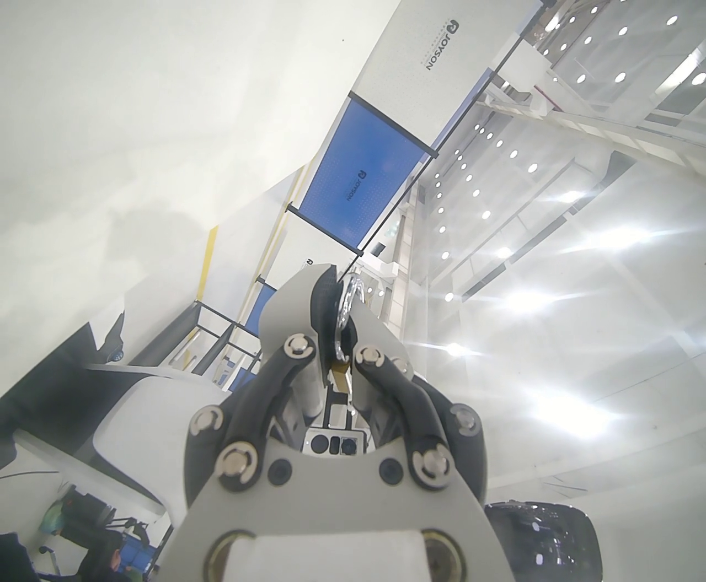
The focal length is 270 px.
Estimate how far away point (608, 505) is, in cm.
306.6
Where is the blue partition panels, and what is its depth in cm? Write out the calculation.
Pixel: (364, 182)
Edge pixels: (317, 224), (389, 125)
Size in the image = √((389 - 317)² + (224 - 125)²) = 122 px
Physical size ≈ 141.0 cm
Depth = focal length × physical size / size in the image = 270 × 141.0 / 122 = 312.0 cm
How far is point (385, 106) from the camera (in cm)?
249.1
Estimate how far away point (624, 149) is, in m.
4.67
